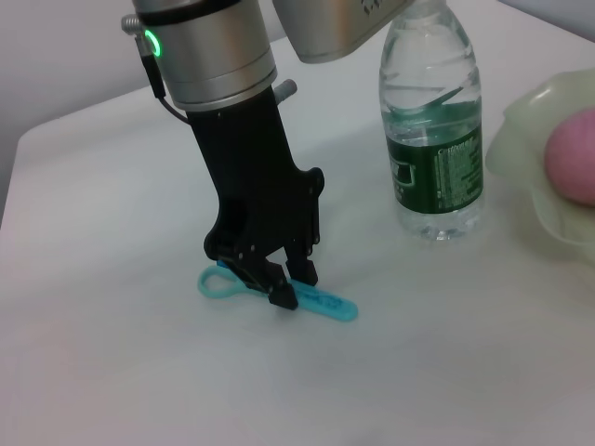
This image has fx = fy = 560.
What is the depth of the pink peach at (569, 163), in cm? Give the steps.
Real size ≈ 5.4 cm
Edge pixels: (569, 117), (569, 200)
Size in pixels = 200 - 117 = 83 px
Distance = focal length · real size / size in pixels = 560 · 5.4 / 83 = 36.4 cm
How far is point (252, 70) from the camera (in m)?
0.268
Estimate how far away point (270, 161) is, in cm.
29.5
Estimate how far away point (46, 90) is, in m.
0.693
